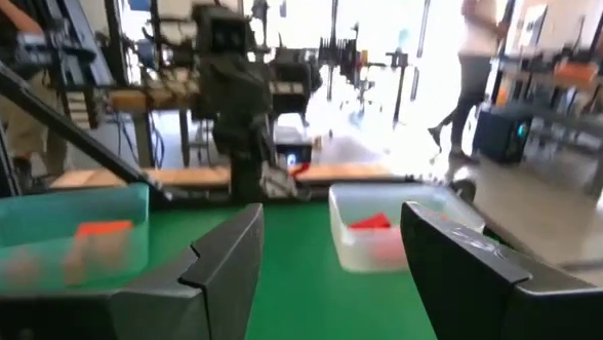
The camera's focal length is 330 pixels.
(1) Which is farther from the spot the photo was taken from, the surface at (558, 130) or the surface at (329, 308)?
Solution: The farther one is the surface at (558, 130).
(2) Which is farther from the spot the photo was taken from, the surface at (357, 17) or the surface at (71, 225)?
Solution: The farther one is the surface at (357, 17).
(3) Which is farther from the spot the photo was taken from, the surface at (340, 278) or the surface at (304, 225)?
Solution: The farther one is the surface at (304, 225).
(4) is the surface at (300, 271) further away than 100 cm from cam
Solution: Nope
